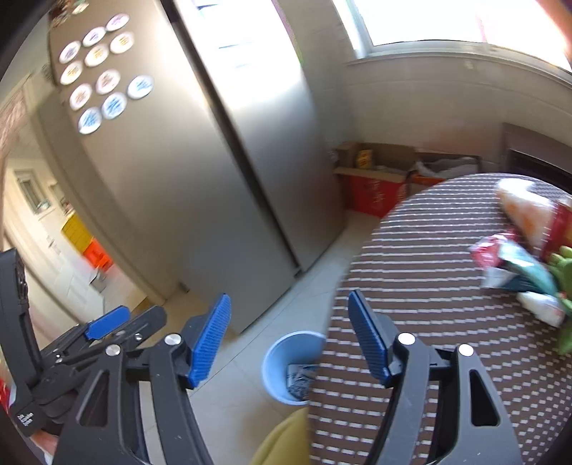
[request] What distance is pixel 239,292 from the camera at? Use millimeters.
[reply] 1002mm, roughly.
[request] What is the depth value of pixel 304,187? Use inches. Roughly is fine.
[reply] Approximately 43in.
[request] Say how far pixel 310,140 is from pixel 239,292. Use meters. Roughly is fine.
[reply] Roughly 0.82m in a straight line.
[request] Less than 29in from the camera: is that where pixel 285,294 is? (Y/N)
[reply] N
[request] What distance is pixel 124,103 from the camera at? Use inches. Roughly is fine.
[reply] 17in, roughly.
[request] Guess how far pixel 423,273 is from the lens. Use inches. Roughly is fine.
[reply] Somewhere near 8in.
